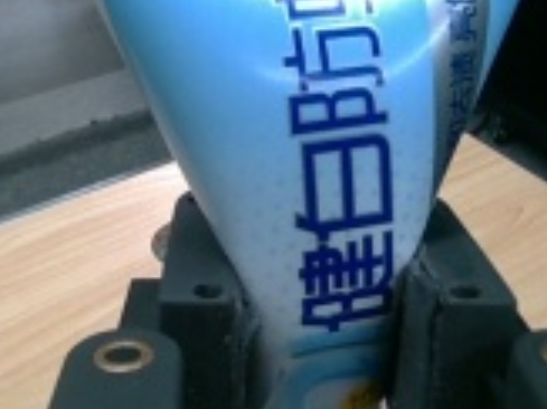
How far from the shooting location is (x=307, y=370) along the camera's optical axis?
0.089 m

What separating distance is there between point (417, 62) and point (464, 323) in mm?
28

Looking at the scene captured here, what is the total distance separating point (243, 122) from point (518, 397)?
0.128 feet

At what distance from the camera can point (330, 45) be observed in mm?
77

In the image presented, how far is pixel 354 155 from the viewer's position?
0.263 feet

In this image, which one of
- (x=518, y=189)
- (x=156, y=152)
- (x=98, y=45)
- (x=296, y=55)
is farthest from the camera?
(x=98, y=45)

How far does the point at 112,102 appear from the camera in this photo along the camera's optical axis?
1800 mm

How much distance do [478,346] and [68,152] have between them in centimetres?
163.7

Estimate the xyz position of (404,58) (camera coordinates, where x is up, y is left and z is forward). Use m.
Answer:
(0.016, -0.014, 0.079)

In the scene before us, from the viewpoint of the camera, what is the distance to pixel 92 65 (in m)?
1.947

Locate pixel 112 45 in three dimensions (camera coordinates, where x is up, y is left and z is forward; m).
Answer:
(0.451, 0.458, 2.040)

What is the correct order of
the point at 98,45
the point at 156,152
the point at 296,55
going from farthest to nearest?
the point at 98,45, the point at 156,152, the point at 296,55

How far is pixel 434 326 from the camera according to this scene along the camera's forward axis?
0.080 metres

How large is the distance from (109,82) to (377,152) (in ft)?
6.152

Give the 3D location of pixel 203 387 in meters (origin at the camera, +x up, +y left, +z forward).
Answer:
(-0.020, 0.008, 0.080)

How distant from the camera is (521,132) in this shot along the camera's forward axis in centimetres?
153.1

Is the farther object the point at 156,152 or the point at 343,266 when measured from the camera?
the point at 156,152

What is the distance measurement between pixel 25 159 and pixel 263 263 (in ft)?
5.334

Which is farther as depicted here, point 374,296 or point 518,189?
point 518,189

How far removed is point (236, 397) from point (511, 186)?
0.487m

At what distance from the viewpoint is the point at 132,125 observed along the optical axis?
1.724 metres

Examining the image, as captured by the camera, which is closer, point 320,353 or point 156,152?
point 320,353

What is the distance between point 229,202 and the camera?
82mm
